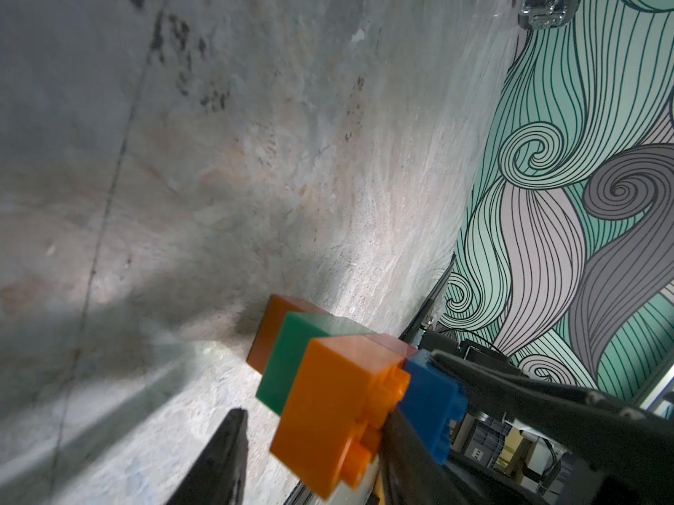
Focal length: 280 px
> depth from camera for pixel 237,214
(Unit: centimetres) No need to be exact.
9
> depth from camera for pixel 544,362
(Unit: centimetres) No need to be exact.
70
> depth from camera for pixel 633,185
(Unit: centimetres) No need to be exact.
56
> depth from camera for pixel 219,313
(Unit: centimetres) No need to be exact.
10
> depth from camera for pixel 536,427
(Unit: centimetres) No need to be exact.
10
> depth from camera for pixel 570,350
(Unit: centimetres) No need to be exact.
67
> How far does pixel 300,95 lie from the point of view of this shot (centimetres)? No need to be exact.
11
